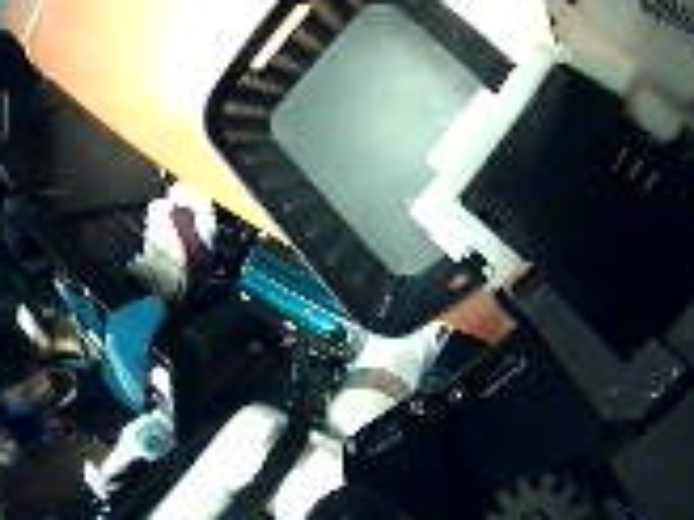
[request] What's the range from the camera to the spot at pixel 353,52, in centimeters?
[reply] Approximately 38.0 cm.
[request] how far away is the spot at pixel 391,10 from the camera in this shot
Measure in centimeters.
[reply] About 34.2 cm.
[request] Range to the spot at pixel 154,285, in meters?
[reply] The camera is 1.298 m from the spot at pixel 154,285.
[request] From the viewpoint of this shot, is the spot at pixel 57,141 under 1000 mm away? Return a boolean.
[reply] False
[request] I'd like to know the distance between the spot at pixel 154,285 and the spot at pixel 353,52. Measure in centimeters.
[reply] About 132.2 cm, straight-line.
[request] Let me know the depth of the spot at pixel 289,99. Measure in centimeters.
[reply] 43.6 cm, roughly.
